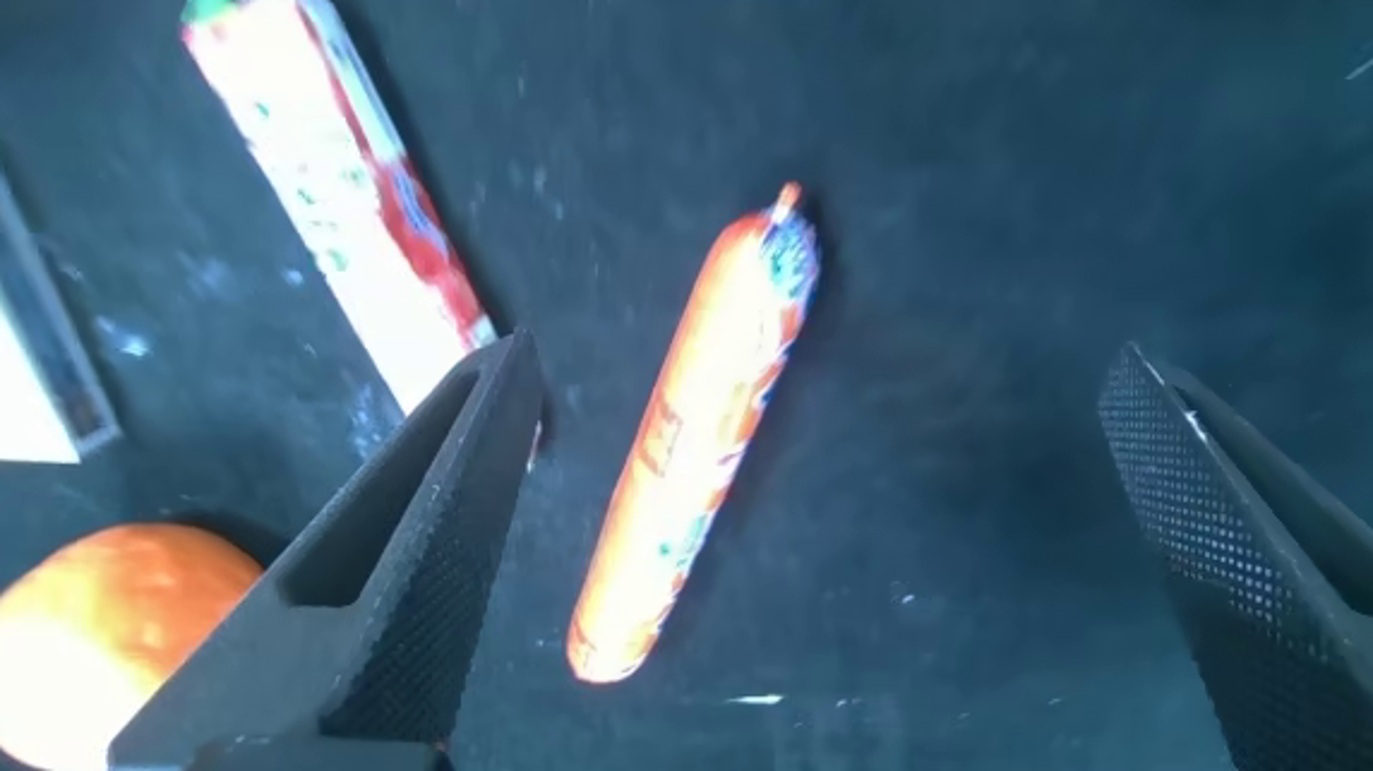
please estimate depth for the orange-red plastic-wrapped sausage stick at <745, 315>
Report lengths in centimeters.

18.8 cm

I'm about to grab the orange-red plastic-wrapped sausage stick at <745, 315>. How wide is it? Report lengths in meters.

0.028 m

